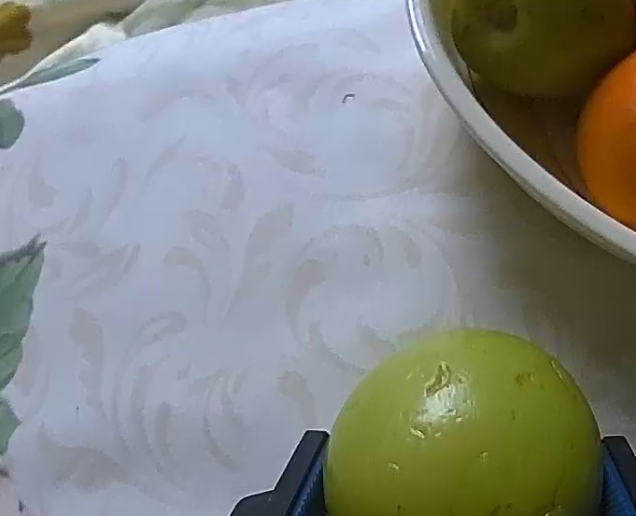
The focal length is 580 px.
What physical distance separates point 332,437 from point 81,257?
10.7 cm

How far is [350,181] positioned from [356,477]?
0.096m

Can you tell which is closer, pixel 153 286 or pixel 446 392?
pixel 446 392

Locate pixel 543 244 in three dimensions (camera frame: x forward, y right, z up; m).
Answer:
(0.151, 0.062, 0.004)

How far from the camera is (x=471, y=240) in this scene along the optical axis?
154 millimetres

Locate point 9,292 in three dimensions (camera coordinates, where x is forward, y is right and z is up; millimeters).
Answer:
(168, -102, -9)

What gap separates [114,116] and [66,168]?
0.97 inches

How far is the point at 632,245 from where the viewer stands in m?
0.111

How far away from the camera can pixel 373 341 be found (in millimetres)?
146

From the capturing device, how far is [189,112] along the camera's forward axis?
0.617ft

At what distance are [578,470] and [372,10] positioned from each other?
0.175 meters

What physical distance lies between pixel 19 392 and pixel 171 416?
53 mm

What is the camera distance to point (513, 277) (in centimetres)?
14.8

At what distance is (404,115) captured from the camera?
17.6 cm

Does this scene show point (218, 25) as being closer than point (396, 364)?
No

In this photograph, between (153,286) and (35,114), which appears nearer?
(153,286)

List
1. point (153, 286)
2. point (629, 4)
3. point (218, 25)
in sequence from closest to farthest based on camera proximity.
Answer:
1. point (629, 4)
2. point (153, 286)
3. point (218, 25)

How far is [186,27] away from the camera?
217 millimetres

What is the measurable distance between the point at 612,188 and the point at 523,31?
4.8cm

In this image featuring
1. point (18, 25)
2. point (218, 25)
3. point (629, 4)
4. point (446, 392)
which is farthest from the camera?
point (18, 25)

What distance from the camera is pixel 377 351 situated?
14.5 cm

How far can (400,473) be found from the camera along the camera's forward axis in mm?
86

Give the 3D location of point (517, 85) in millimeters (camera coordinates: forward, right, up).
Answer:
(145, 52, 48)
